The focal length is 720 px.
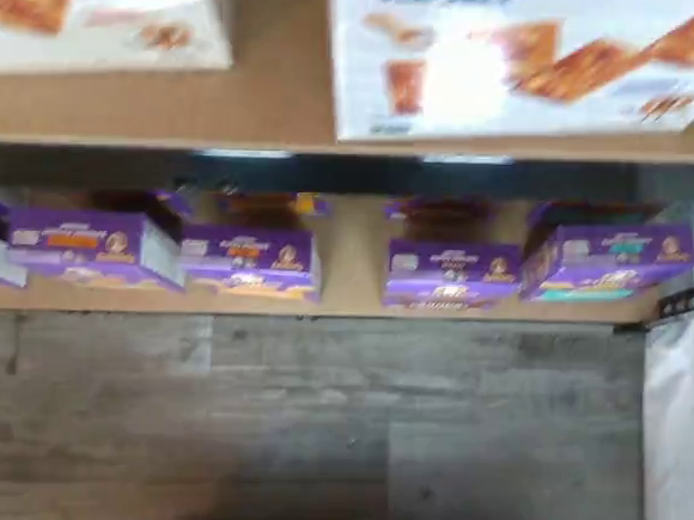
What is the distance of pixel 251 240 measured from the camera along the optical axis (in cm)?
75.9

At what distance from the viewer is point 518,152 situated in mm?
298

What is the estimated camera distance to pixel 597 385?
38.86 inches

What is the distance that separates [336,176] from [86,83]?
11.3 centimetres

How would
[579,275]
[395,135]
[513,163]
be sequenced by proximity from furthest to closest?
1. [579,275]
2. [513,163]
3. [395,135]

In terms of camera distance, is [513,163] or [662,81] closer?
[662,81]

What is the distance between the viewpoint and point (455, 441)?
980mm

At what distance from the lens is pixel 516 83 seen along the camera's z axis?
0.801 ft

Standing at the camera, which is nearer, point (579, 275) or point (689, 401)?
point (579, 275)

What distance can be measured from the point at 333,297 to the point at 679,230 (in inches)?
16.62

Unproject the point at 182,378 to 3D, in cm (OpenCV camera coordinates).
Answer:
(-22.9, 16.5, 100.7)

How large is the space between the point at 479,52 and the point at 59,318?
36.61 inches

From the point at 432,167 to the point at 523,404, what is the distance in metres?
0.736

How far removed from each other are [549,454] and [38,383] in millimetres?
711

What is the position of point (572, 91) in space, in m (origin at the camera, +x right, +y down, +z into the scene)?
(0.078, -0.058, 0.251)

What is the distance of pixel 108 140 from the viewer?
1.001 ft

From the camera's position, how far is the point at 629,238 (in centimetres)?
74.7

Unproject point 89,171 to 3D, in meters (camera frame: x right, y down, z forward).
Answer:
(-0.121, -0.041, 0.345)

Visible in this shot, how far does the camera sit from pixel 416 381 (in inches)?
39.21

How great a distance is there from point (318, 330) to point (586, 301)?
36.4 cm

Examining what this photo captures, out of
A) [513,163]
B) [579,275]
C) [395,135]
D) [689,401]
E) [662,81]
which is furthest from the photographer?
[689,401]

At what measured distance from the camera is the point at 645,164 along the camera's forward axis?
309mm

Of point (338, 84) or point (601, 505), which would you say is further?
point (601, 505)
